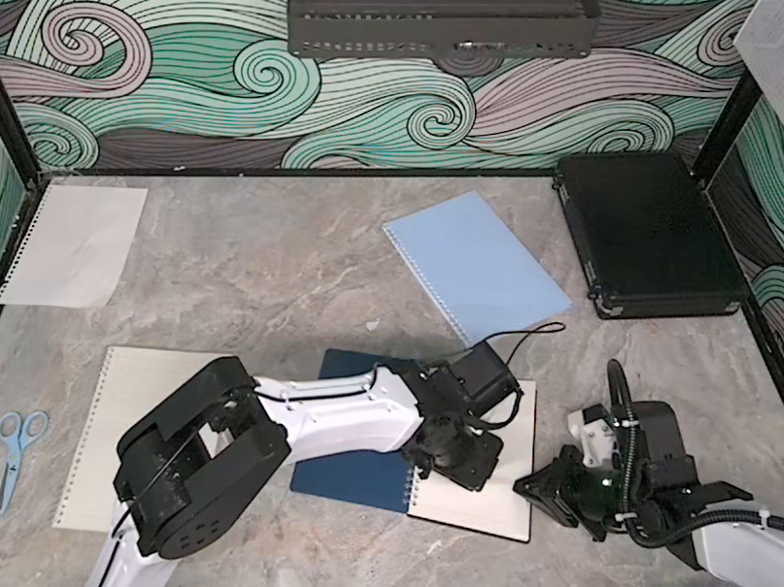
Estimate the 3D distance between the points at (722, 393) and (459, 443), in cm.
45.0
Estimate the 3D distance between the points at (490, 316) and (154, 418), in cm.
62.8
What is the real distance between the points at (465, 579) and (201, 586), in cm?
30.4
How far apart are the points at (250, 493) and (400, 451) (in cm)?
19.4
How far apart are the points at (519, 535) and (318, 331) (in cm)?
38.0
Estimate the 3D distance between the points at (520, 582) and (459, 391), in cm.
27.8
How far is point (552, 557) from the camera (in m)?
0.829
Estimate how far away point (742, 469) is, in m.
0.897
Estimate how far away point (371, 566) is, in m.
0.824
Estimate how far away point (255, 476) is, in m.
0.494
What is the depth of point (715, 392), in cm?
96.6
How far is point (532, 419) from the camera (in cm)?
92.4
